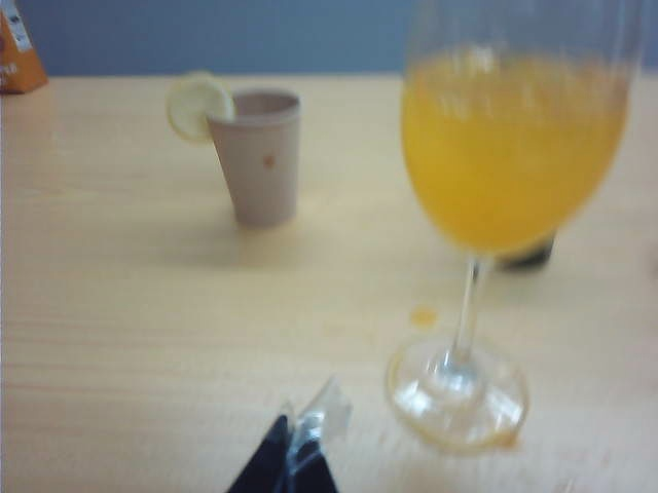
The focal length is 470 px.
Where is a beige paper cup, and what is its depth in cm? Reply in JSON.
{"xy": [257, 144], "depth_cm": 33.9}
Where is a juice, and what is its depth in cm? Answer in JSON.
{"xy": [510, 138], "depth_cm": 14.0}
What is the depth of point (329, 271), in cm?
34.2
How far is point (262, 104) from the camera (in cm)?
38.7
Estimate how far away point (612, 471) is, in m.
0.219
